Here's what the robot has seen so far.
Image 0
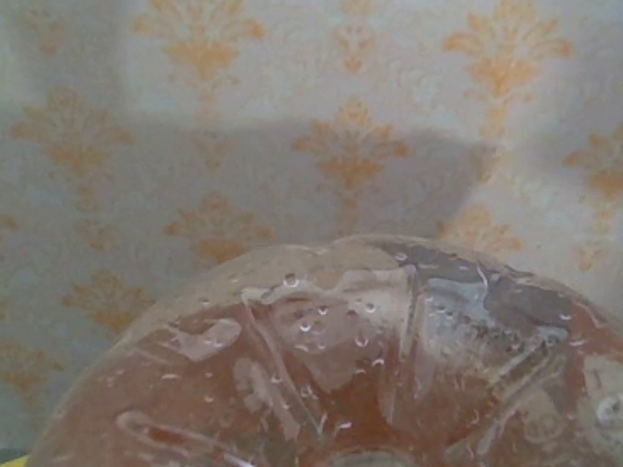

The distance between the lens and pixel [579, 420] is 7 centimeters.
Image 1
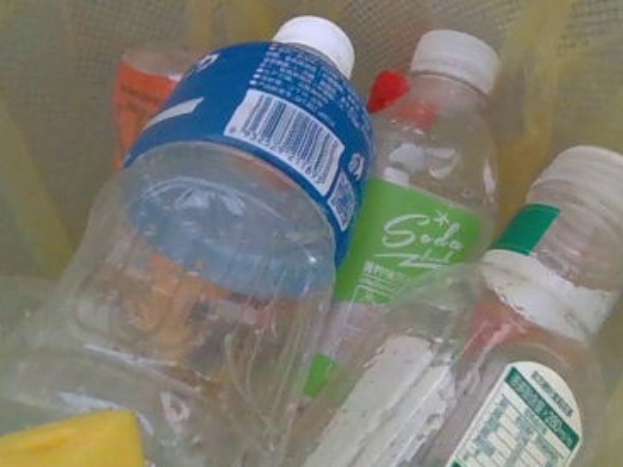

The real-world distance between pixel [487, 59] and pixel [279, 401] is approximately 15 centimeters.
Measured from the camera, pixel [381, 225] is 21 centimeters away.
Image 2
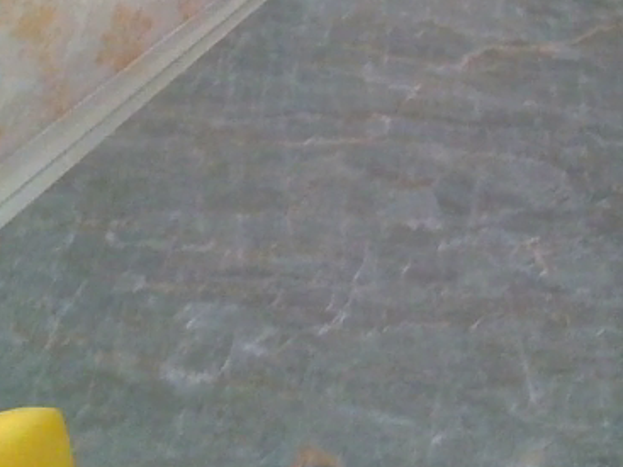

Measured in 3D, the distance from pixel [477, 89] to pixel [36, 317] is 27 centimeters.
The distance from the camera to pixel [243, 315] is 28 centimeters.
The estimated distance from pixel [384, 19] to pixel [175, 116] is 17 centimeters.
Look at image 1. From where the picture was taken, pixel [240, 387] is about 16 centimeters away.
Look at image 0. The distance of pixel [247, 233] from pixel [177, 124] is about 8 centimeters.
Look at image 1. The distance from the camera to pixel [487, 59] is 24 centimeters.
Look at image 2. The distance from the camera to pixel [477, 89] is 39 centimeters.
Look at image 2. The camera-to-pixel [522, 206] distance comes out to 33 centimeters.
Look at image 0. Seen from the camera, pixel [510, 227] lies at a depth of 37 centimeters.
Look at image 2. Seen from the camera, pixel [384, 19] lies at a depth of 44 centimeters.
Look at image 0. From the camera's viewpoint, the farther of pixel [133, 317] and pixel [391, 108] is pixel [133, 317].
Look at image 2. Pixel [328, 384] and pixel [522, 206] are 14 centimeters apart.
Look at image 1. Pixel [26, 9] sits 21 centimeters from the camera.
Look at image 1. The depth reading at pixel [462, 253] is 21 centimeters.
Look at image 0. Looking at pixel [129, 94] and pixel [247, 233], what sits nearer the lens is pixel [129, 94].
